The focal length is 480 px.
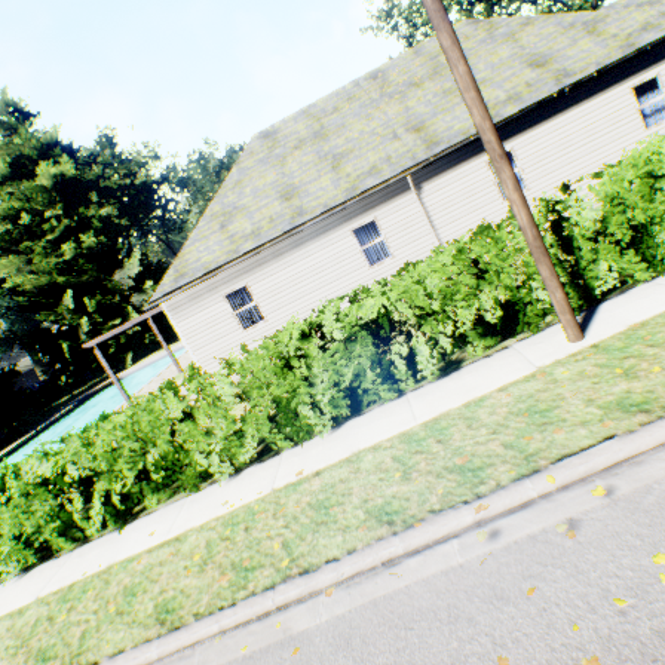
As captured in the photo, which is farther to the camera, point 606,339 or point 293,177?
point 293,177

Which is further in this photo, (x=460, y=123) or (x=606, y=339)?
(x=460, y=123)

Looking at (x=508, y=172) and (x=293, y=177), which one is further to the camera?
(x=293, y=177)

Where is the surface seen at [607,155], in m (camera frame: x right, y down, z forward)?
(9.08, -5.87, 15.10)

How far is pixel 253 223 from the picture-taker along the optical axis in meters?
16.8

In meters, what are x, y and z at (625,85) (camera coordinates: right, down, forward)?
(9.41, -7.95, 14.56)

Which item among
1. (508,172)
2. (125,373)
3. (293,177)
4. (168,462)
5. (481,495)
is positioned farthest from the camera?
(125,373)

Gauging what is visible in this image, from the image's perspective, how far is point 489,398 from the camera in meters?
6.14

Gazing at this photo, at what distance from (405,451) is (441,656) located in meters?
2.64

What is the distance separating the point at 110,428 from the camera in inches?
319

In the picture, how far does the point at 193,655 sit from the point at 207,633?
201mm

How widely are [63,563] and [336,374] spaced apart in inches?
218

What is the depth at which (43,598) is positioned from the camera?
23.8 feet

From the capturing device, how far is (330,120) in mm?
18516

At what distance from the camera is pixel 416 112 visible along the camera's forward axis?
1666 centimetres

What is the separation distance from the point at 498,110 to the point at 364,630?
15.6 metres

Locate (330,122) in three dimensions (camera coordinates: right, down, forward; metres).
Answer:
(-0.07, -8.40, 18.46)

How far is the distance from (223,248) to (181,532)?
37.4 ft

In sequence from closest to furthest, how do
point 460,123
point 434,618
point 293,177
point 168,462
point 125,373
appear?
1. point 434,618
2. point 168,462
3. point 460,123
4. point 293,177
5. point 125,373

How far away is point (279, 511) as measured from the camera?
20.2 ft

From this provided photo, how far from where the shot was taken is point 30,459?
8.65 m

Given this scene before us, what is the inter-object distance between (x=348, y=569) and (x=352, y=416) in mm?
3318

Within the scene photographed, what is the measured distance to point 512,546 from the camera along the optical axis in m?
3.99
